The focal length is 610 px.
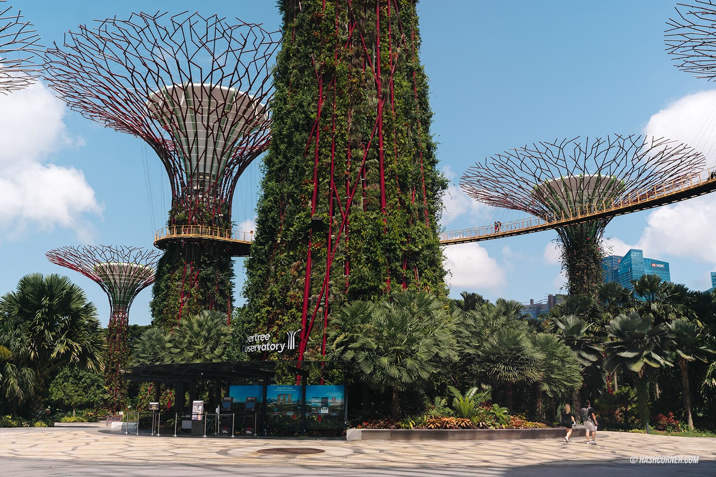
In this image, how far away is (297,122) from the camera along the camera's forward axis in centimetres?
3644

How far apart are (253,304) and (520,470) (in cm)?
2314

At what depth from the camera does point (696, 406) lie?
37812 millimetres

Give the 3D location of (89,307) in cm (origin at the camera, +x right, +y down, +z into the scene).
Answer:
(-1755, 454, 3981)

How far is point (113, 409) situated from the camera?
65.9 meters

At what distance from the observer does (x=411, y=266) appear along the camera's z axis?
114 ft

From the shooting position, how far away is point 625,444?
23.6 meters

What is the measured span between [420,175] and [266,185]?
951 cm

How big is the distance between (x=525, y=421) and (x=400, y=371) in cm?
745

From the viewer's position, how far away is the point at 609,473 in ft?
45.1

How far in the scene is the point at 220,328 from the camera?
42625 millimetres

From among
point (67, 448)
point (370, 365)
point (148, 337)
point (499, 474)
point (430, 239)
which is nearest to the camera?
point (499, 474)

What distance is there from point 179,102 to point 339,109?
27.3 m

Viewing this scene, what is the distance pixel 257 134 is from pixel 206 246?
11.9 metres

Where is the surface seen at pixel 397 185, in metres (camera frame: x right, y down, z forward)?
(2.30, -3.10, 35.41)

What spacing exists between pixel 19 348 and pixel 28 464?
24.2 metres

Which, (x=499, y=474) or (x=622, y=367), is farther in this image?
(x=622, y=367)

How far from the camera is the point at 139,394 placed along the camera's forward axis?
2051 inches

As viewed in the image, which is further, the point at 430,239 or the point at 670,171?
the point at 670,171

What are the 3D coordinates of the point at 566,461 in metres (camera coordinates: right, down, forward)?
(5.78, 6.18, 16.88)

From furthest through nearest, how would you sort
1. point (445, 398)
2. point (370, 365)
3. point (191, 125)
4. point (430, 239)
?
point (191, 125) → point (430, 239) → point (445, 398) → point (370, 365)

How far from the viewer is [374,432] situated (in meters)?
24.1
